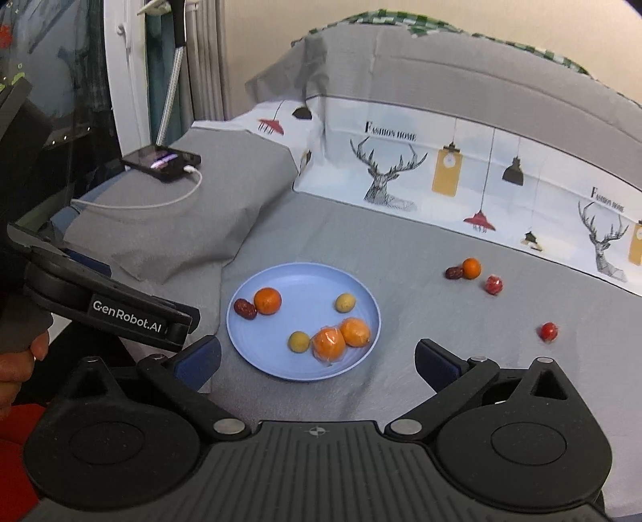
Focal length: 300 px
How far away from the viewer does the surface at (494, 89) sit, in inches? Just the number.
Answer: 20.6
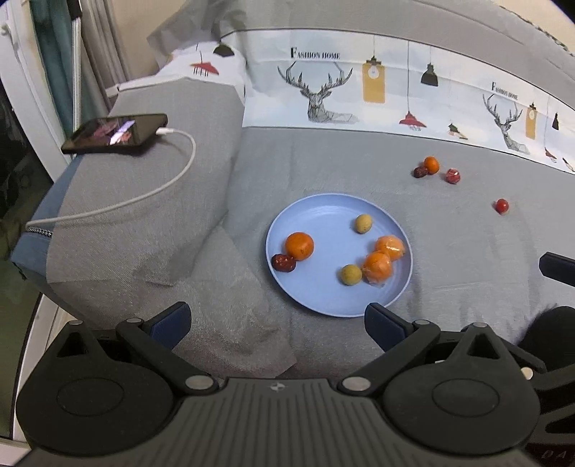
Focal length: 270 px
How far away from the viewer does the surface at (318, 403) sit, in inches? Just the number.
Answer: 2.1
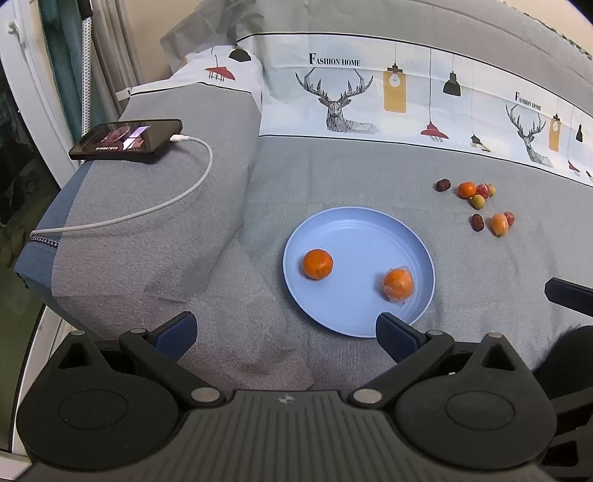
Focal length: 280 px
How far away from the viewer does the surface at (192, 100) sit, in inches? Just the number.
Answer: 14.8
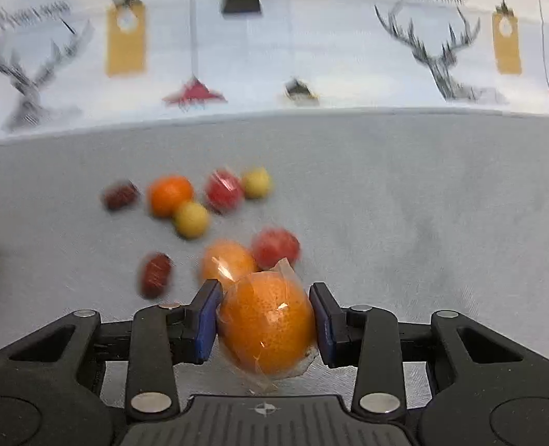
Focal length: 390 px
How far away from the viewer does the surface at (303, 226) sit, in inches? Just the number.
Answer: 11.5
